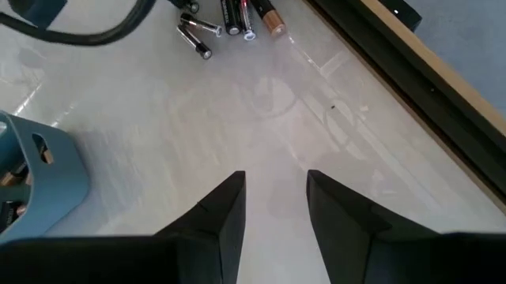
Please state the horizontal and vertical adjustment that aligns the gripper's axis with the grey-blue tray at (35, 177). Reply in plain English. Move the gripper 0.181 m to the left and 0.042 m down.
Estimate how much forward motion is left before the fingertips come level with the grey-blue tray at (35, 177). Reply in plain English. I'd say 0.081 m.
